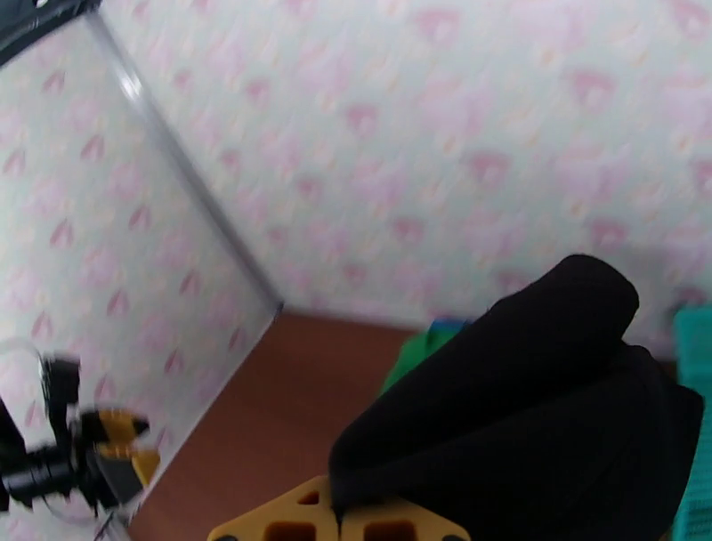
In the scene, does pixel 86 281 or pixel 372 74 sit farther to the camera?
pixel 86 281

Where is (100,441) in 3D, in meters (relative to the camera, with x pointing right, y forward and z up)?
(-0.277, 0.323, -0.165)

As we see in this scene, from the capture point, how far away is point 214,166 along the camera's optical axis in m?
0.733

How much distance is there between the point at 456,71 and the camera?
36.9 centimetres

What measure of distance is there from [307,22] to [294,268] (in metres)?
0.563

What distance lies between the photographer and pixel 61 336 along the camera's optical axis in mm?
579

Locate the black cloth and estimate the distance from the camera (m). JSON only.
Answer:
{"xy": [534, 400], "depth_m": 0.101}

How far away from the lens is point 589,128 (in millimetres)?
326

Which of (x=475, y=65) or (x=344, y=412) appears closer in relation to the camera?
(x=475, y=65)

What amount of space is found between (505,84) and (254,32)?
0.368 m

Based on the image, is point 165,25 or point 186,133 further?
point 186,133

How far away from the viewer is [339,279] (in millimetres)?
805

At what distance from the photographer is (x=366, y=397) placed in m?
0.637

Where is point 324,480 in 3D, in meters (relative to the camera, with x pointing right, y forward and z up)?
(-0.005, 0.082, -0.044)

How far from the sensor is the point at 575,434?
93 mm

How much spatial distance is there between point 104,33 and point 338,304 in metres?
0.845

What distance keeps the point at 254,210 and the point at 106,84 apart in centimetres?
46.4

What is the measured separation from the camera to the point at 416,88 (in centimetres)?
41.4
